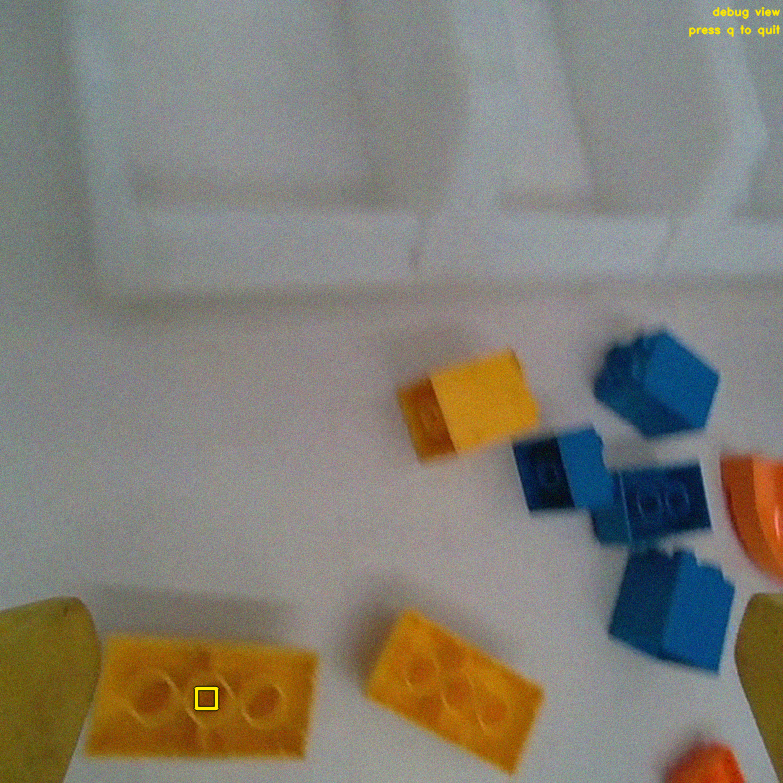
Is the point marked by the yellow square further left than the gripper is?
Yes.
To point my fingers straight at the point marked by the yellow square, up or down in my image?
Down.
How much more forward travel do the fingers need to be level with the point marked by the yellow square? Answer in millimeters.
About 61 millimetres.
